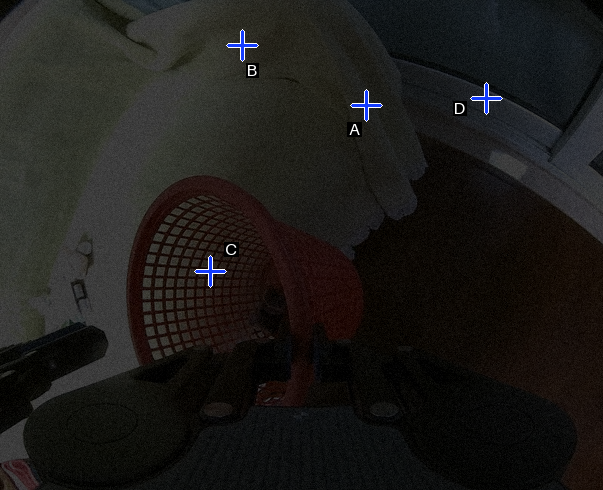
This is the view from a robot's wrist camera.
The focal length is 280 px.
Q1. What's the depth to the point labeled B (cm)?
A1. 30.3

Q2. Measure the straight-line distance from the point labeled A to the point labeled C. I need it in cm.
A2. 29.6

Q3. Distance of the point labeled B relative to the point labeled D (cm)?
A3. 68.0

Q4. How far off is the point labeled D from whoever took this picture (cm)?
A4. 56.5

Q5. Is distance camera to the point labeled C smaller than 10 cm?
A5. nope

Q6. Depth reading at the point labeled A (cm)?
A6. 33.4

